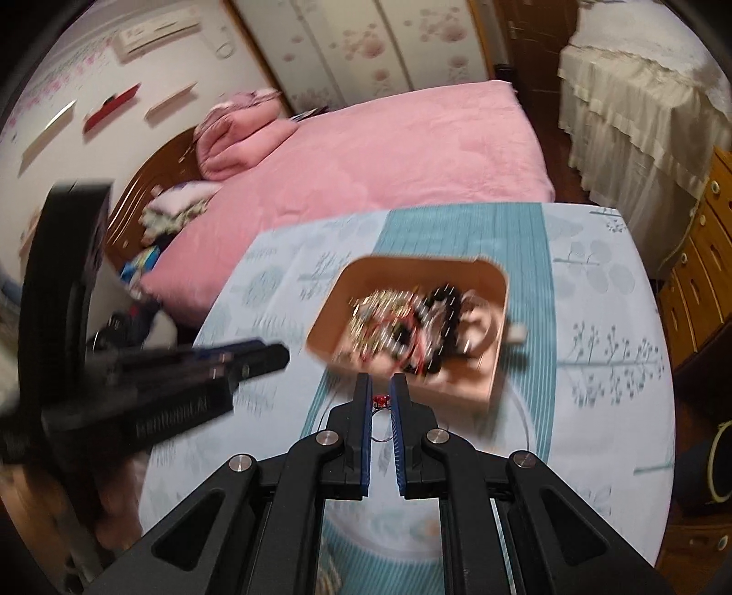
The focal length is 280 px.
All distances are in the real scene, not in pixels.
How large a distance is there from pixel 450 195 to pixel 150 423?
2.186 ft

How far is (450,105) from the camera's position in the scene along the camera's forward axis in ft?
3.34

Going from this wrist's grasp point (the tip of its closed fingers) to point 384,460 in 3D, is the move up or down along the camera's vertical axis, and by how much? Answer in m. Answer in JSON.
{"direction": "down", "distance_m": 0.091}

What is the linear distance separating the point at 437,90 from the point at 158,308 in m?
1.89

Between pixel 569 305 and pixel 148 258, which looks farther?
pixel 148 258

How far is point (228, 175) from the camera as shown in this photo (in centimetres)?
149.6

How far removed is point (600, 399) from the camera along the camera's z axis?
0.18 meters

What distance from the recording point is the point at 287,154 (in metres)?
1.30

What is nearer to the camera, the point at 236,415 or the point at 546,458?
the point at 546,458

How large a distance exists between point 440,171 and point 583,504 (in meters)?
0.77

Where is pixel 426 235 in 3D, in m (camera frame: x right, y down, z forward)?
(0.065, -0.107, 0.365)

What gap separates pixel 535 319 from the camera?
249 mm

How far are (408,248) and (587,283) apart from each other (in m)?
0.23

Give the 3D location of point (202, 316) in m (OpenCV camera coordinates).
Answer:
(-0.624, 0.007, 0.860)

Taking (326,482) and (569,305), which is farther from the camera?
(569,305)

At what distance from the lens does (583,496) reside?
0.14 metres

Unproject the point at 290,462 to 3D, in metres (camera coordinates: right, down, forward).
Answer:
(-0.025, 0.041, 0.068)

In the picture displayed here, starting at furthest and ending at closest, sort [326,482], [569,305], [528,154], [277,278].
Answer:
[528,154], [277,278], [569,305], [326,482]

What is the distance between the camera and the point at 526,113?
1.91 metres

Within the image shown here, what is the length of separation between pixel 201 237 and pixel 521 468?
4.422 feet

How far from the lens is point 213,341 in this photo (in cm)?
39.9

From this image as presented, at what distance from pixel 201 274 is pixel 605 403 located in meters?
1.08

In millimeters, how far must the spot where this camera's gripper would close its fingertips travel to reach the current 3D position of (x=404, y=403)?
30

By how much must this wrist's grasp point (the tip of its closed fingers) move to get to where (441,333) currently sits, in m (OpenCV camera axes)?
(0.051, -0.021, 0.100)

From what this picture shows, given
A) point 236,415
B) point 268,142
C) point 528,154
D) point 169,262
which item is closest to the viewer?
point 236,415

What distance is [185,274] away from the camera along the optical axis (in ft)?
2.97

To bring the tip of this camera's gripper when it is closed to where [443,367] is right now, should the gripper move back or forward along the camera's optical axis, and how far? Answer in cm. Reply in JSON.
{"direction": "forward", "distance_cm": 12.6}
